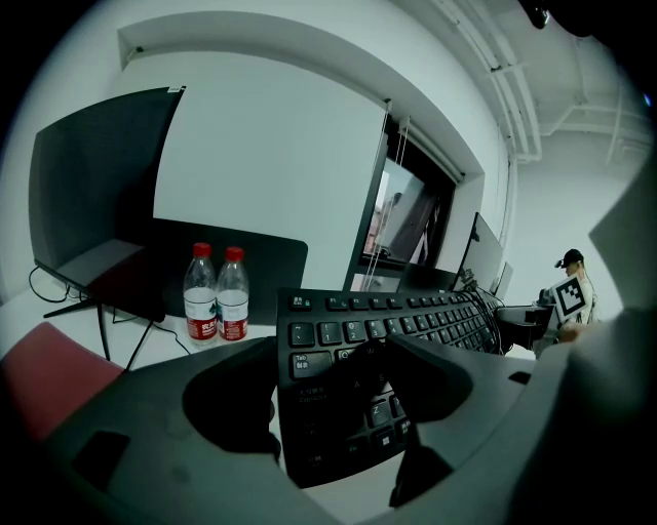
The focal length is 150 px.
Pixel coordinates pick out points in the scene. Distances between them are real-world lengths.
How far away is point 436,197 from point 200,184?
1.451 meters

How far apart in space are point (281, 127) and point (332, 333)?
1.983ft

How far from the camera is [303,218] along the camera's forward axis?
529 mm

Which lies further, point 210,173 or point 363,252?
point 363,252

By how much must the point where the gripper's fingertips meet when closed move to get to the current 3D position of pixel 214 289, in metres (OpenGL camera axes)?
(-0.221, 0.003, -0.132)

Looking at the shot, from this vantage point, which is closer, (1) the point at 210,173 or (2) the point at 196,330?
(2) the point at 196,330

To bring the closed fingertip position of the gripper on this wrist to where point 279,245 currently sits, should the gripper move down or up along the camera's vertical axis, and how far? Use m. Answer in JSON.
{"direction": "up", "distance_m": 0.090}

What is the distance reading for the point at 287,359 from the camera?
0.286 feet

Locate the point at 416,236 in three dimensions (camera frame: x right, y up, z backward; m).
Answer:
(0.687, 0.209, -1.147)

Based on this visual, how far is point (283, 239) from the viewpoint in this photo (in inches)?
12.86

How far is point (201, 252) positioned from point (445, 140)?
1.204 m

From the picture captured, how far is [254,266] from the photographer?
12.39 inches

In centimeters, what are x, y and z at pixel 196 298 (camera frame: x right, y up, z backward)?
(-23.8, -6.5, -22.0)

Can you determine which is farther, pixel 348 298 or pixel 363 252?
pixel 363 252

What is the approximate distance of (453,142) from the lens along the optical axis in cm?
61.9

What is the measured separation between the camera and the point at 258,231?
0.478 m

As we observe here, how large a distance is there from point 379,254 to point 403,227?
1.026 feet

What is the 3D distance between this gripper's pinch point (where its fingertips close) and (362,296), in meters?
0.034

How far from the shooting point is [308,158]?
0.471 m

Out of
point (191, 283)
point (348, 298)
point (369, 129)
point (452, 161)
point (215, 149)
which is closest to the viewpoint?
point (348, 298)

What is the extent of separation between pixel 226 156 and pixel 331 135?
366 millimetres

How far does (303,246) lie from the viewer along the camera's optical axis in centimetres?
35.0

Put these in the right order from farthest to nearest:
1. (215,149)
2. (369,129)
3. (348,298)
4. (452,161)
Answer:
(452,161) → (369,129) → (215,149) → (348,298)

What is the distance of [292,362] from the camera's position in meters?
0.086

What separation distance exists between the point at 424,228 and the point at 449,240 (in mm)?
217

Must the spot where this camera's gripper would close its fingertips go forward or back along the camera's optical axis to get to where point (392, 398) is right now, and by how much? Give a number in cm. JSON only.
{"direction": "back", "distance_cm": 2.4}

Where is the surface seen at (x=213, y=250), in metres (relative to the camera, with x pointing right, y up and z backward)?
(-0.240, 0.024, -0.271)
